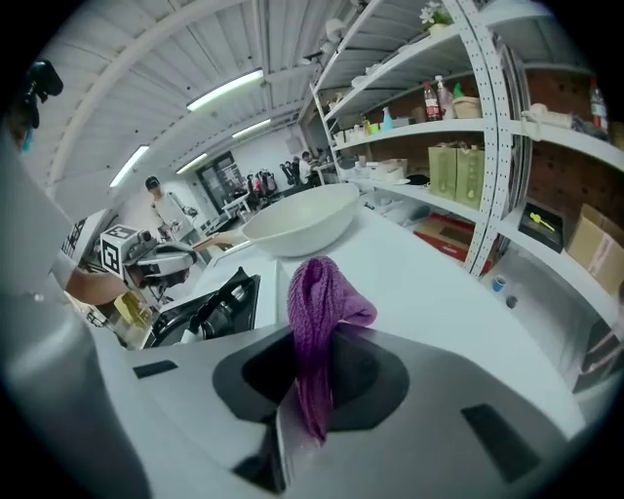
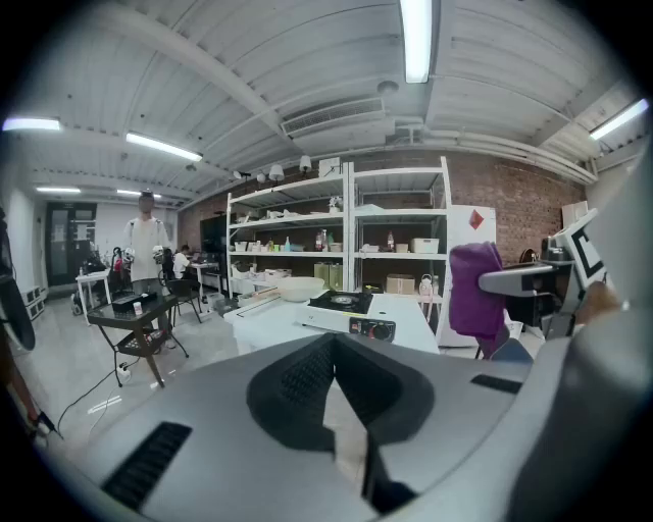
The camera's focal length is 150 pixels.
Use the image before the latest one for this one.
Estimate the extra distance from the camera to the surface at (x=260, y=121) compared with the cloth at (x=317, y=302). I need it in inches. 136.5
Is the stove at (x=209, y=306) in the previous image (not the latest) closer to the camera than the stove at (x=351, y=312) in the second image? yes
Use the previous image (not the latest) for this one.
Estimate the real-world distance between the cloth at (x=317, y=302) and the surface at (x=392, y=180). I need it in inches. 54.0
